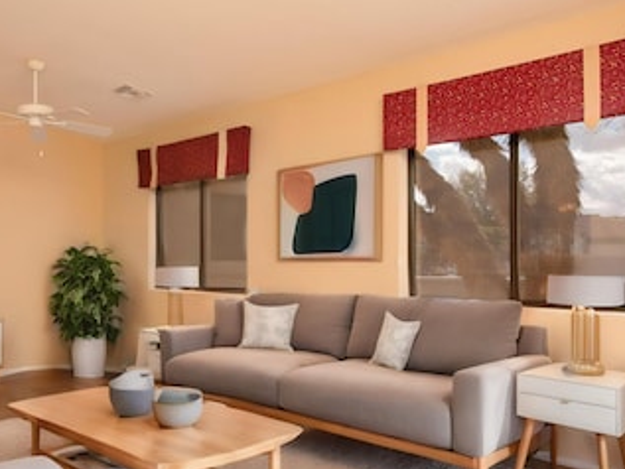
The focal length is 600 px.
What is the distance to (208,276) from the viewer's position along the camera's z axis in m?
5.85

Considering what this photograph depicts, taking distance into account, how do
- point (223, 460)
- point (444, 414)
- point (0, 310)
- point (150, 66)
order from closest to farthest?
point (223, 460), point (444, 414), point (150, 66), point (0, 310)

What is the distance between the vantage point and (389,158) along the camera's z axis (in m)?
4.51

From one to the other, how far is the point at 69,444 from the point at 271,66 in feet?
9.86

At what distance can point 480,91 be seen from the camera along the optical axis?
13.3 feet

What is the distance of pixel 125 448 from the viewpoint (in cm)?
227

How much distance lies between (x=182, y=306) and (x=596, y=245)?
359 cm

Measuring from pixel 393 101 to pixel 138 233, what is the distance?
10.6ft

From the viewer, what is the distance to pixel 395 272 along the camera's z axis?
176 inches

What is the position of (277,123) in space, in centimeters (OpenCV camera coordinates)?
(-33, -95, 516)

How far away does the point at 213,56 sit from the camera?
14.3ft

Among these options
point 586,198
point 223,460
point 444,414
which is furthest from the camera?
point 586,198

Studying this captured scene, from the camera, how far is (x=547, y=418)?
3116 mm

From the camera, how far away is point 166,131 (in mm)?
6024

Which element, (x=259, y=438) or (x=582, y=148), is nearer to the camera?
(x=259, y=438)

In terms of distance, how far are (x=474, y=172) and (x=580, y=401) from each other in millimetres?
1729

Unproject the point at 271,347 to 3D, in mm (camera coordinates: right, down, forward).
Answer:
(-331, 856, 4484)

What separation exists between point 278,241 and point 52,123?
6.80 feet

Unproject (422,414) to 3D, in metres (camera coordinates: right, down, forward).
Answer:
(0.53, 0.91, 3.12)

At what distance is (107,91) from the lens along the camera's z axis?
508 centimetres

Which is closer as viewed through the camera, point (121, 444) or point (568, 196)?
point (121, 444)

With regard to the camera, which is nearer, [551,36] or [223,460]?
[223,460]

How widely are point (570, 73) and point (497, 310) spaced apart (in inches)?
55.4
